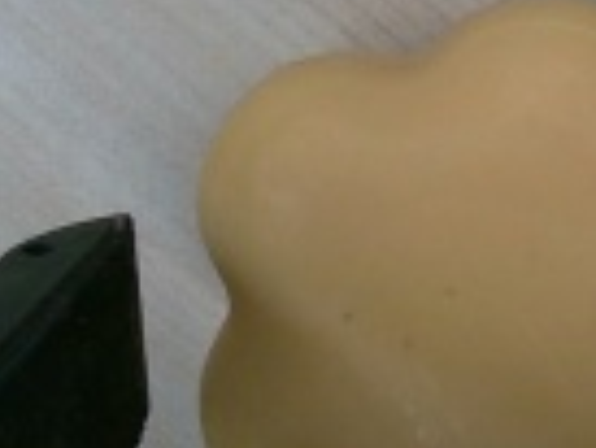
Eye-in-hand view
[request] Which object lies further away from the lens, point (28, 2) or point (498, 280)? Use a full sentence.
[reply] Of the pair point (28, 2) and point (498, 280), the one farther out is point (28, 2).
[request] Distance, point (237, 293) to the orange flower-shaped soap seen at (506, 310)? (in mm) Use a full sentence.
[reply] Point (237, 293) and the orange flower-shaped soap seen at (506, 310) sit about 28 mm from each other.
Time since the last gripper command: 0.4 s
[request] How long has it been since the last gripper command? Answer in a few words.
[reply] 0.4 seconds
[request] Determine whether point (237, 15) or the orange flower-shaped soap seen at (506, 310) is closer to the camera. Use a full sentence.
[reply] Of the two, point (237, 15) and the orange flower-shaped soap seen at (506, 310), the one nearest the camera is the orange flower-shaped soap seen at (506, 310).
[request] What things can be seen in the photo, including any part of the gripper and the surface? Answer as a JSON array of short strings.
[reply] ["tan object with rounded lobes", "black gripper finger", "light grey surface"]
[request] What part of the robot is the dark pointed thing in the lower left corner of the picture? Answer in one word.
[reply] Finger
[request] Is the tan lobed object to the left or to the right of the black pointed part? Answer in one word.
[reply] Right
